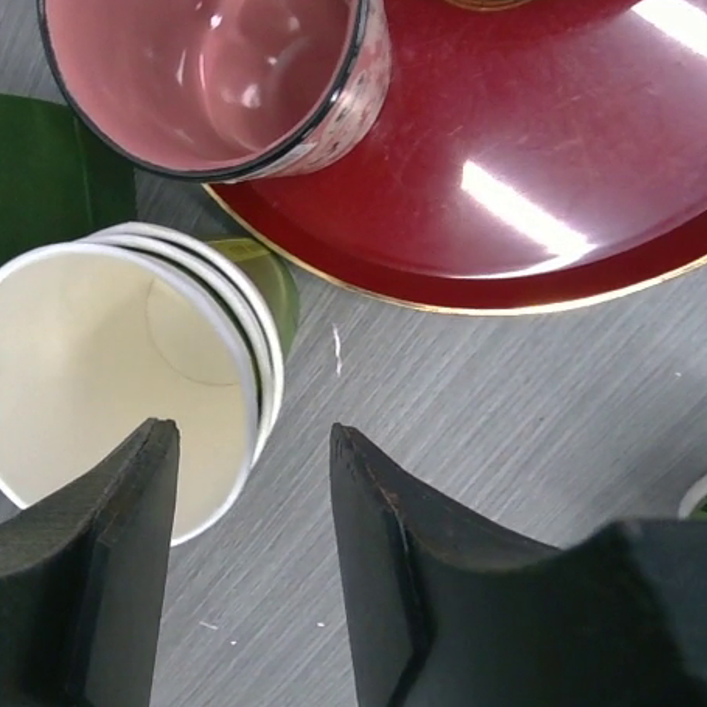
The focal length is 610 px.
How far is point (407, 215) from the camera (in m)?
0.26
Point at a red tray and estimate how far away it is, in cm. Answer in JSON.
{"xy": [560, 157], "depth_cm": 24.2}
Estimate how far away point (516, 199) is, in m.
0.25
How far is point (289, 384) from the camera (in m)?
0.30
